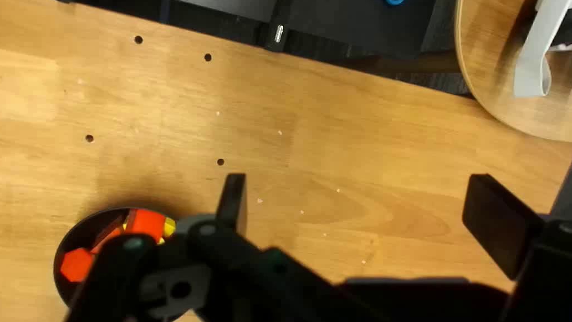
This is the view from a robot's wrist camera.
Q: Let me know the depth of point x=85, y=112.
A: About 485 millimeters.
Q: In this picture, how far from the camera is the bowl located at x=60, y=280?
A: About 487 millimeters.
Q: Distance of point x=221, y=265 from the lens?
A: About 98 millimeters.
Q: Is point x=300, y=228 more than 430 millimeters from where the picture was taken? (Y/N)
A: Y.
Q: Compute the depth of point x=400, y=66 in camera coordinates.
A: About 659 millimeters.
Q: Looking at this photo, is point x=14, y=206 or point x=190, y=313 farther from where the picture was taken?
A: Point x=190, y=313.
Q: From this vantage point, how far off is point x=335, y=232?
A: About 588 millimeters.
